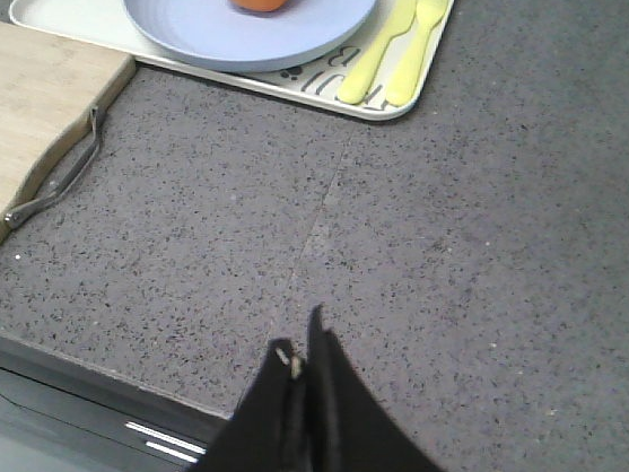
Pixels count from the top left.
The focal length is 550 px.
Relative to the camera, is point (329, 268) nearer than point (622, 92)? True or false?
True
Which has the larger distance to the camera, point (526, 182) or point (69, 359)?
point (526, 182)
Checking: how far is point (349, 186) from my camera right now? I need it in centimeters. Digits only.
39.8
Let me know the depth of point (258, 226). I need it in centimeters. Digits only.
37.8
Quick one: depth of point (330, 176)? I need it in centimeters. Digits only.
40.3
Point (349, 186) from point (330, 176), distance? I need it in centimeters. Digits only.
1.6
